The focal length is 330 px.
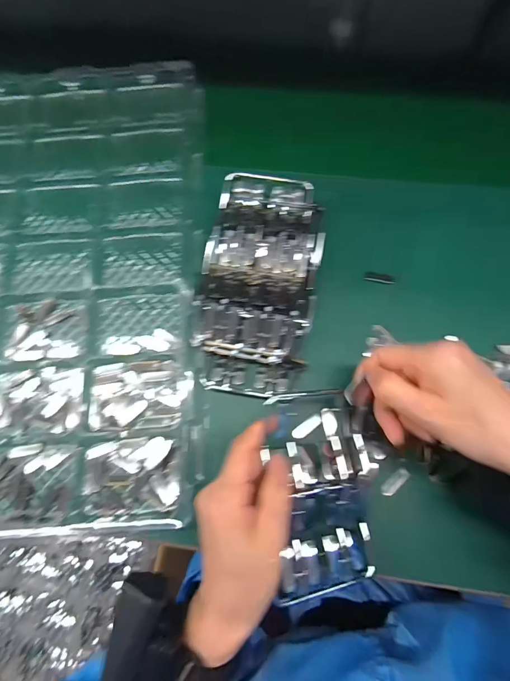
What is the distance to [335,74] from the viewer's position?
1147 millimetres

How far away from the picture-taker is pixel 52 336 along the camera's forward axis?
33.2 centimetres

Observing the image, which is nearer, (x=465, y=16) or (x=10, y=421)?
(x=10, y=421)

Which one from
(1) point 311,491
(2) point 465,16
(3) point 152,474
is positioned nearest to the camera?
(1) point 311,491

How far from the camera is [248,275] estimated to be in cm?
31.3

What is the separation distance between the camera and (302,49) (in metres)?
1.093

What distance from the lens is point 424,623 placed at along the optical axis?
0.251 metres

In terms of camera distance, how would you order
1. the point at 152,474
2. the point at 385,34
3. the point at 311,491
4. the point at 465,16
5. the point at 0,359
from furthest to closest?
the point at 385,34 > the point at 465,16 > the point at 0,359 > the point at 152,474 > the point at 311,491

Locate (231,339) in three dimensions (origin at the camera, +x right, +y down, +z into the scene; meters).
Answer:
(-0.021, -0.001, 0.303)

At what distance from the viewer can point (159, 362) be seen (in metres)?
0.322

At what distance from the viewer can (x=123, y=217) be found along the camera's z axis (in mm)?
367

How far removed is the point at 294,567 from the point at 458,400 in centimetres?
16.7

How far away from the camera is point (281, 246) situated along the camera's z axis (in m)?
0.307

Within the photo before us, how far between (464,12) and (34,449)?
4.633 ft

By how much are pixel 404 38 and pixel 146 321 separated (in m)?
1.267

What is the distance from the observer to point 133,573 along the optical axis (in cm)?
62.8

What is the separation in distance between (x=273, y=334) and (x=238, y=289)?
57 mm

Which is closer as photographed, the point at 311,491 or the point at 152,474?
the point at 311,491

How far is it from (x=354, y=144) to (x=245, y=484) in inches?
36.56

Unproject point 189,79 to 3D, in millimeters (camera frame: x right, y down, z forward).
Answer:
(-80, -315, 404)

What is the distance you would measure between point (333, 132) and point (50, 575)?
1196 mm

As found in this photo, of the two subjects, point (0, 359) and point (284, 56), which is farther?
point (284, 56)

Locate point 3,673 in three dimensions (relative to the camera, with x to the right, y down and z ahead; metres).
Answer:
(-0.443, 0.586, 0.587)
